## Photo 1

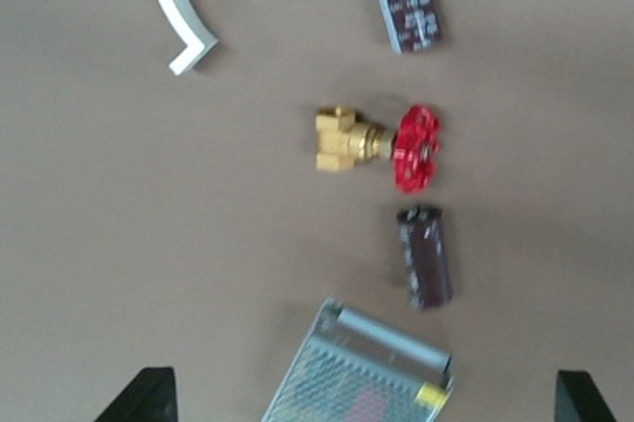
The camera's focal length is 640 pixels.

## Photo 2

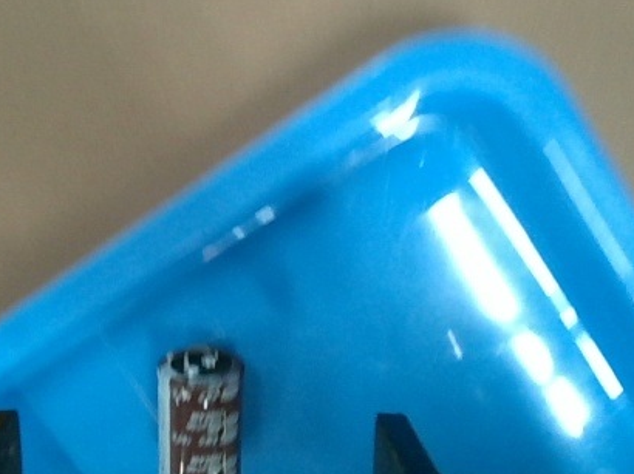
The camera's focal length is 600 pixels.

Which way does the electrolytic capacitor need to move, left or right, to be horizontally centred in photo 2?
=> right
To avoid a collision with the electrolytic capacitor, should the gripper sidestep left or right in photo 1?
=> left
